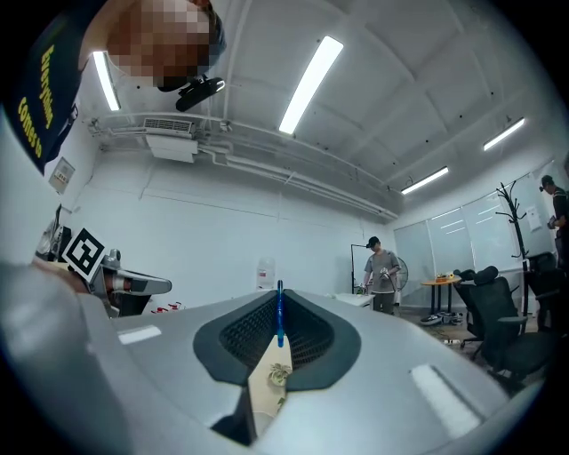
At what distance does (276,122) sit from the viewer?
7.170 feet

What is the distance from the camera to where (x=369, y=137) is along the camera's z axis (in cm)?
208.7

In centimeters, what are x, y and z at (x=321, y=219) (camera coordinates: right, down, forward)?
(84.6, -14.5, 297.1)

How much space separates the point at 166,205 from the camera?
187.0 centimetres

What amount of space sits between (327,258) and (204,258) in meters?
2.312

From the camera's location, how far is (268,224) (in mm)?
2459

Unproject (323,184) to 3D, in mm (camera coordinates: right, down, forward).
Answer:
(751, -787, 2460)

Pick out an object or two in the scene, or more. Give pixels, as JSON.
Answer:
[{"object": "stick", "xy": [280, 314]}]

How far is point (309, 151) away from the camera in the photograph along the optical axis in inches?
110.62

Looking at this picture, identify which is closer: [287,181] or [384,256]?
[384,256]

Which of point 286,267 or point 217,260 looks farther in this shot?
point 286,267

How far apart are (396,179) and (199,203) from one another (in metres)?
5.021

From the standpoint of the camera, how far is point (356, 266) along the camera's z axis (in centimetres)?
255.7

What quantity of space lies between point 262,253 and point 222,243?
0.683 m

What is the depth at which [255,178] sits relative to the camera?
2659 mm

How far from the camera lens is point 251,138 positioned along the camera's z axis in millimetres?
2139

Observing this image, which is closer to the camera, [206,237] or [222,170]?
[206,237]

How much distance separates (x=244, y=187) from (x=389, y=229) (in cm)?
459.7
